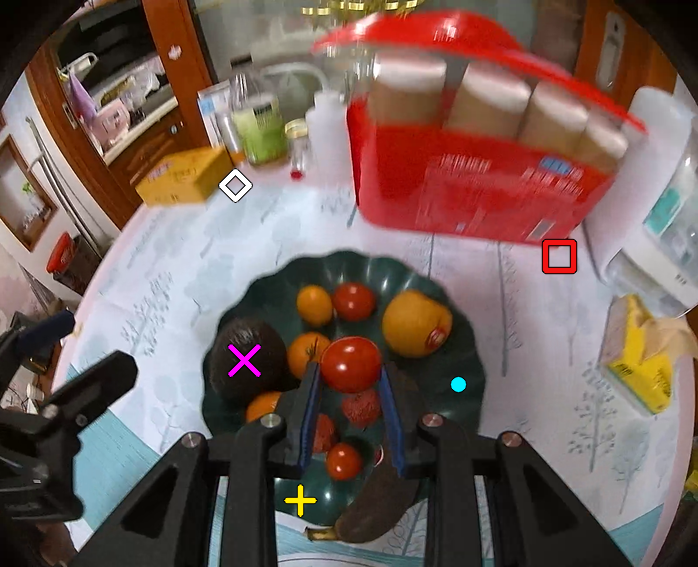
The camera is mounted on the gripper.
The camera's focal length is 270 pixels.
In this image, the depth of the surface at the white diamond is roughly 37.6 cm.
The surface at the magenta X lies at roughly 18.5 cm from the camera.
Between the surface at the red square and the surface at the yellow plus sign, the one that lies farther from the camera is the surface at the red square.
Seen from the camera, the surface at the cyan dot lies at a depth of 20.0 cm.
